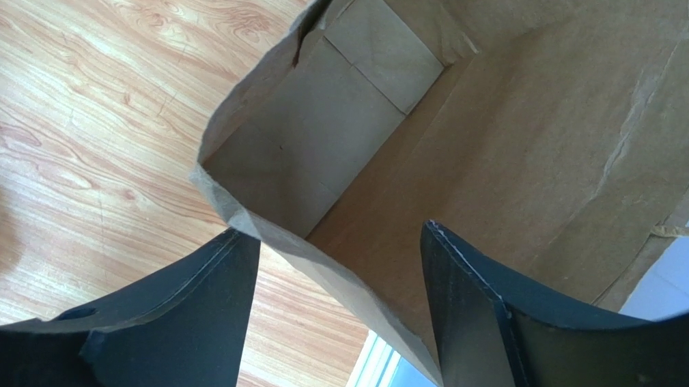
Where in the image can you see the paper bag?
[545, 122]

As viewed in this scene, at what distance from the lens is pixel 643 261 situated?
0.160 metres

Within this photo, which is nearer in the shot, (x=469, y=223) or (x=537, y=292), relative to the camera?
(x=537, y=292)

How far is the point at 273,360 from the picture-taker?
1.381ft

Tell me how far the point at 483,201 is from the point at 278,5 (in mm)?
285

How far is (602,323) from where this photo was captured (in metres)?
0.065

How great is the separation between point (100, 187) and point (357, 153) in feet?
0.769

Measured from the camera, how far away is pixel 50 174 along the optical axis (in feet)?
1.192

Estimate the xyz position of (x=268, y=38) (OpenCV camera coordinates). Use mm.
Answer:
(-72, -148, 415)

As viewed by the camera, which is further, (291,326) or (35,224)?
(291,326)

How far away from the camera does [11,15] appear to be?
0.353m

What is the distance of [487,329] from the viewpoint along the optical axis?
0.272ft

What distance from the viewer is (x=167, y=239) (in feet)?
1.283

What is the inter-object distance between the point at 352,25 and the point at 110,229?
0.970 ft

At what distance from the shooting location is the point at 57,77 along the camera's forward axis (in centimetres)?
36.3

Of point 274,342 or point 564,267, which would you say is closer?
point 564,267

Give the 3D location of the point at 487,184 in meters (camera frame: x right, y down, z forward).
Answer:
(0.085, -0.005, 0.261)

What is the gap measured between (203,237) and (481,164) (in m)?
0.253
